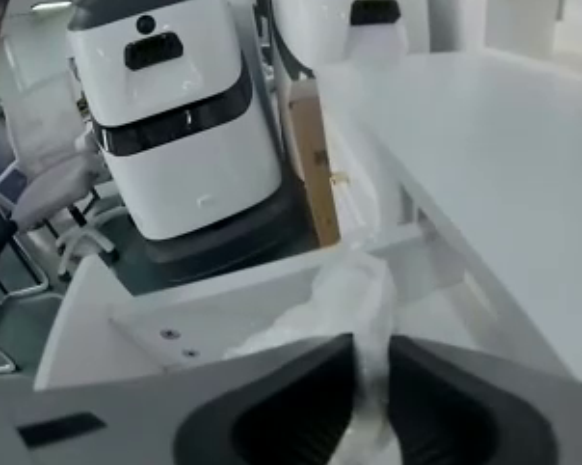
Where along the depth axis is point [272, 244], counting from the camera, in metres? Around 1.155 meters.
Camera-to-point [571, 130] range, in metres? Roughly 0.167 meters.
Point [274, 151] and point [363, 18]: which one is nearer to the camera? Point [363, 18], it seems.
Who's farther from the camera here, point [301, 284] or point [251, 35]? It's point [251, 35].
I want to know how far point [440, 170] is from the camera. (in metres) Somewhere near 0.165 meters.
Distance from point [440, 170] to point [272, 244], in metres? Roughly 1.007 meters.
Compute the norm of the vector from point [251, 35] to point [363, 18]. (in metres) Approximately 0.831 meters.
